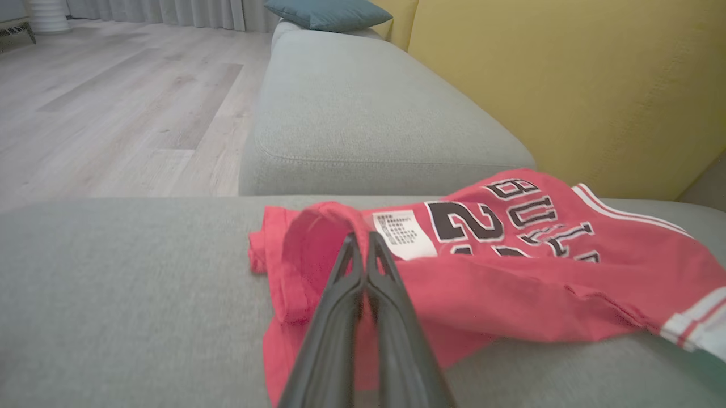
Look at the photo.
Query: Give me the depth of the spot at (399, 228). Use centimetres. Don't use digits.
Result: twenty-four centimetres
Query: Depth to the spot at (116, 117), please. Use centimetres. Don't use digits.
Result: one hundred eleven centimetres
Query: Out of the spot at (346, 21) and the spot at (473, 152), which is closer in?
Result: the spot at (473, 152)
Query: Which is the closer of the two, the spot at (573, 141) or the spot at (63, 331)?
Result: the spot at (63, 331)
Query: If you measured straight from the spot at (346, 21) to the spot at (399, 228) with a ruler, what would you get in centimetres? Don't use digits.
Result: one hundred forty centimetres
